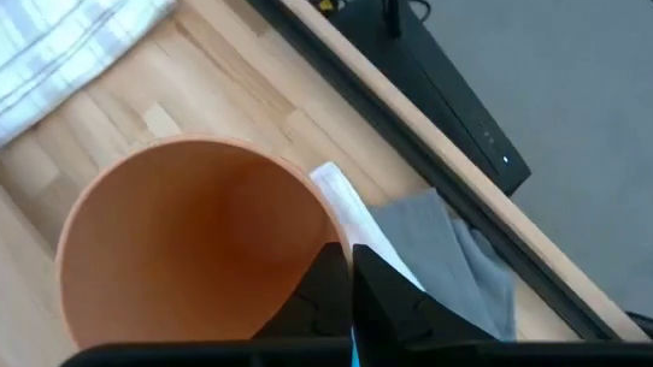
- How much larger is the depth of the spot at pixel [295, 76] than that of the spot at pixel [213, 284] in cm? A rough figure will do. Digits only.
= 22
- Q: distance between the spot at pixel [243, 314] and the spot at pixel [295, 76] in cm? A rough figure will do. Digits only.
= 27
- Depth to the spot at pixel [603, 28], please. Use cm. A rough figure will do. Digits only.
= 120
